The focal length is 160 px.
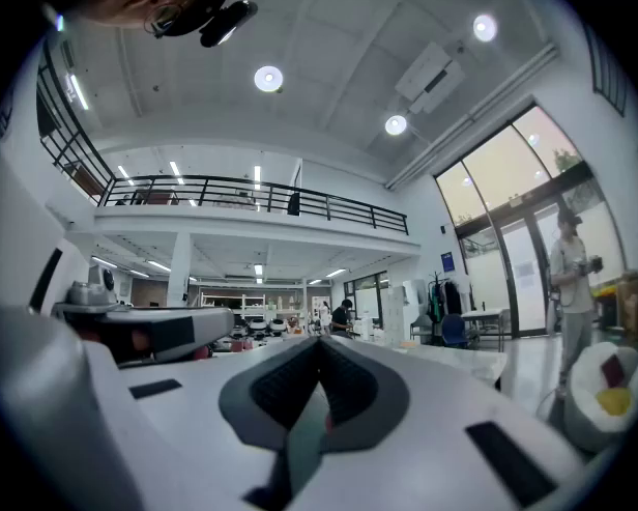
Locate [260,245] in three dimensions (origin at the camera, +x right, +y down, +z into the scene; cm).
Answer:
(-131.7, -23.4, 338.5)

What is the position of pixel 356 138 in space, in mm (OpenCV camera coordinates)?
(1116, -3522, 3970)

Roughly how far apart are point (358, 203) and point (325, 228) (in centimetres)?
145.9

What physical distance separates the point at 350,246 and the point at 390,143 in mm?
3756

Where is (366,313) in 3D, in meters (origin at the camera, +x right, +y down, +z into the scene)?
(1.804, 2.230, 5.617)

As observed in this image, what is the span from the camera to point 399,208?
4551 millimetres

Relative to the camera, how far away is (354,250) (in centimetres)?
335.1

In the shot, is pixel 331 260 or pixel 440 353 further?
pixel 331 260

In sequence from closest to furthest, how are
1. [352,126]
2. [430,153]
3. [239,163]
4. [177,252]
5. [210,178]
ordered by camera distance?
[177,252] → [210,178] → [430,153] → [352,126] → [239,163]

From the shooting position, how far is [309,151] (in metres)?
3.675

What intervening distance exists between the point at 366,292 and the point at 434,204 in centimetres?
426.5

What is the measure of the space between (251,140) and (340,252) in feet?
11.761

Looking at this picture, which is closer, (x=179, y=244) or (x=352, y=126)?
(x=179, y=244)

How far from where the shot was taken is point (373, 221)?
150.37 inches

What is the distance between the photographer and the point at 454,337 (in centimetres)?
203.2

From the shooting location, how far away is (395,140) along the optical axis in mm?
3834

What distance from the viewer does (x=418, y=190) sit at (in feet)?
13.134

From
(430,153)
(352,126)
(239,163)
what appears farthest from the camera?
(239,163)

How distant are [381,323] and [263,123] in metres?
7.373

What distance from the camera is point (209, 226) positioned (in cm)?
228.7

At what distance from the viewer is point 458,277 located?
9.157 feet

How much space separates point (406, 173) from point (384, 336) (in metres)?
5.008

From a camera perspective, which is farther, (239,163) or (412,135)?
(239,163)
